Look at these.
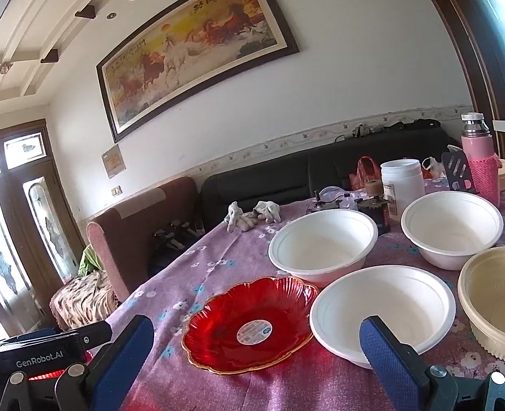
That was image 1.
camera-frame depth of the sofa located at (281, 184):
1.64 m
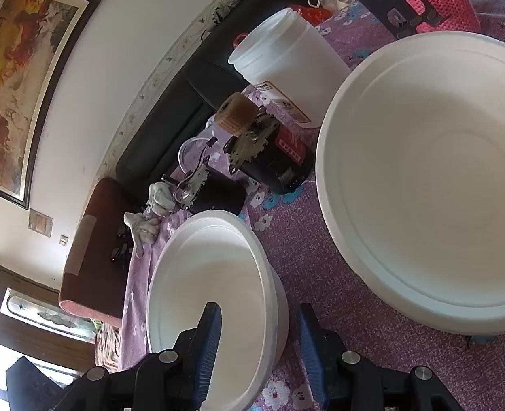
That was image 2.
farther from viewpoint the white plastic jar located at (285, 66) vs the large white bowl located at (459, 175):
The white plastic jar
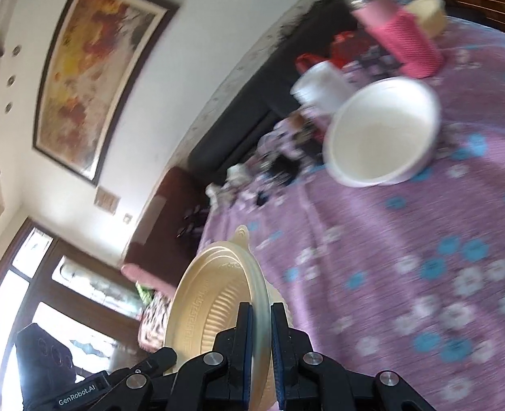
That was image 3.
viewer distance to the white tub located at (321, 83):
0.36 m
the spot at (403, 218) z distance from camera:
0.22 m
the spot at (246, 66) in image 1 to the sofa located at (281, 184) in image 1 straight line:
0.96 m
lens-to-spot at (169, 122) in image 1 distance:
2.04 m
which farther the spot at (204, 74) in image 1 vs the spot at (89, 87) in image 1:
The spot at (89, 87) in image 1
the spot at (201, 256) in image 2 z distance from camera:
0.21 m
